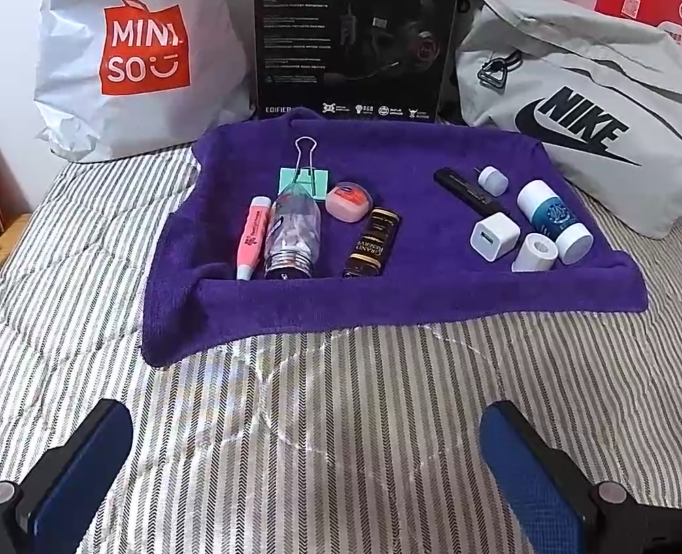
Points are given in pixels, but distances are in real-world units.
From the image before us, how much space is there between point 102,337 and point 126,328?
0.02 meters

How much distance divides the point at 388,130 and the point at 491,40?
170mm

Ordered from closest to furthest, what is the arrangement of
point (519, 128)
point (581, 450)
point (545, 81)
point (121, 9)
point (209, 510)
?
point (209, 510), point (581, 450), point (121, 9), point (545, 81), point (519, 128)

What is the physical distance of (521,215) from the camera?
36.5cm

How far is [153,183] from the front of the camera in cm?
37.0

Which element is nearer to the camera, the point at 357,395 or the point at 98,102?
the point at 357,395

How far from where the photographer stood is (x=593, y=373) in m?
0.26

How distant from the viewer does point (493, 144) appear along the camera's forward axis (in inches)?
16.14

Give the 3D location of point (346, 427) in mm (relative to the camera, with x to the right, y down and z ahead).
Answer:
(4, 86, 227)

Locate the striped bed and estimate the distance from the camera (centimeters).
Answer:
(312,492), 20.0 centimeters

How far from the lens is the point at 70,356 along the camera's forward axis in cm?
24.0

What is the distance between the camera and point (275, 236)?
280 millimetres

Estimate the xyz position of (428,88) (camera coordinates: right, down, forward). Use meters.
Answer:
(0.103, -0.215, 0.436)

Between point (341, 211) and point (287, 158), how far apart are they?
97 mm

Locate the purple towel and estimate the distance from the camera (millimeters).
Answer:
(380,288), 253 millimeters

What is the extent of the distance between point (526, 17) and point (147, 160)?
42.3cm

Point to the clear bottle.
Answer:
[290, 236]

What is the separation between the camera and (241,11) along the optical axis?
0.37 metres

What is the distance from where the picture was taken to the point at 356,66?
16.24 inches

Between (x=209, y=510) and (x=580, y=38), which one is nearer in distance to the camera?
(x=209, y=510)
